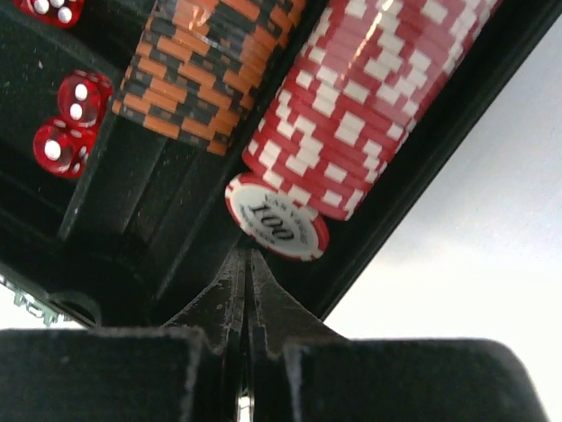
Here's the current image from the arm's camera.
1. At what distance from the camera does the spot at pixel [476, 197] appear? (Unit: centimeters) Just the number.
14.8
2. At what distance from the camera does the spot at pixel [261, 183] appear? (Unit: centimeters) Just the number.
11.5
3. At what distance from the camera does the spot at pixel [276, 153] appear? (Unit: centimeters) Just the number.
10.9
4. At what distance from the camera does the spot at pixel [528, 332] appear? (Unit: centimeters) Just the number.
16.1
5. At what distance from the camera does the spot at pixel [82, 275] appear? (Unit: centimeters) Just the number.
14.7
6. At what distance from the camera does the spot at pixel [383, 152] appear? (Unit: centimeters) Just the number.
10.8
